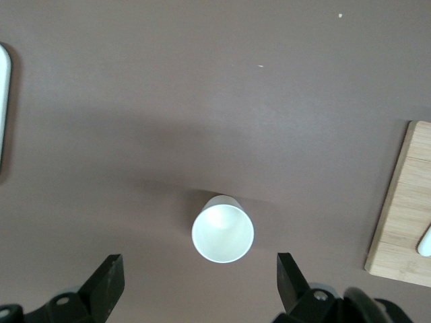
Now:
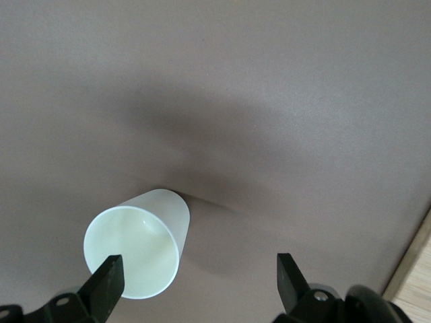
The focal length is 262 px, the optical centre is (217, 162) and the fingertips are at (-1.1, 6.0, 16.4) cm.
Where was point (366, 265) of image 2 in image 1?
[358, 224]
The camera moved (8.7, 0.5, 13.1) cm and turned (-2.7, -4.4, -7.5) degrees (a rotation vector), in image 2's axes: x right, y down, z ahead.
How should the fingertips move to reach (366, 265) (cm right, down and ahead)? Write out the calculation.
Match in image 1: (358, 224)
Lens distortion: small
Corrected for the turn = (358, 224) rotated by (2.7, 4.4, 7.5) degrees = (374, 233)
Disparity in y = 233 − 265 = -32 px
Pixels from centre = 233 − 162 = 71 px
Depth = (focal length × move down − pixels from centre × move ahead) ÷ disparity = (262 × 0.5 − 71 × 13.1) ÷ (-32) = (131 − 930.1) ÷ (-32) = -799.1 ÷ (-32) = 25.0 cm
Right of the camera ≈ 14.5 cm
Down from the camera ≈ 10.0 cm
From the fingertips = (right, down, depth) − fingertips = (14.5, 10.0, 25.0) − (-1.1, 6.0, 16.4) = (15.6, 4.0, 8.6) cm
Between the fingers? no
